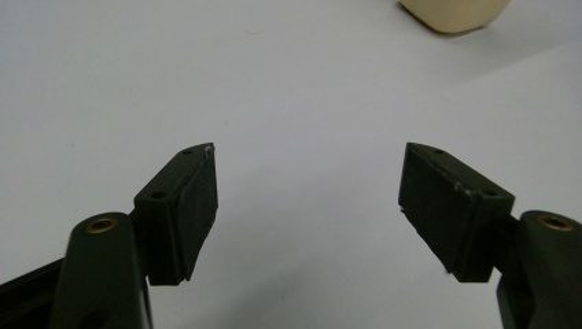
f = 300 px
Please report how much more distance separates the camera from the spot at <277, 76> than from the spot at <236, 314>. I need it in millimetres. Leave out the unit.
97
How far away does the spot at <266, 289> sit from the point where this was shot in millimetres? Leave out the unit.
137
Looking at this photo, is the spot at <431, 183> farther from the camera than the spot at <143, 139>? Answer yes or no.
No.
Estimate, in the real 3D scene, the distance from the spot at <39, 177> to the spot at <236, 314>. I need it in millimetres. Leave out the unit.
128
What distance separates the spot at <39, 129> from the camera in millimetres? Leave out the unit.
175
